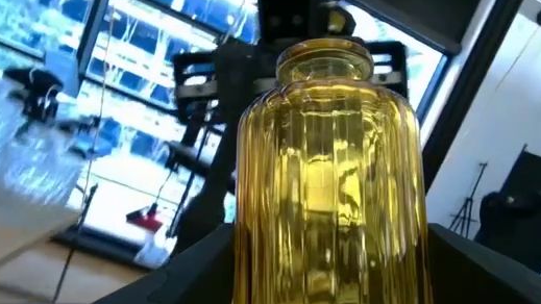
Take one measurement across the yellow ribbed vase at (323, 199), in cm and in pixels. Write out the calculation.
Actual span ≈ 5.4 cm
Edge pixels: (237, 199), (424, 199)
Span in the image = 424 - 237 = 187 px
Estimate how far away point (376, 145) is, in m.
0.093
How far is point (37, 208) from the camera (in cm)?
36.7
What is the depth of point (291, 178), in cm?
9.1
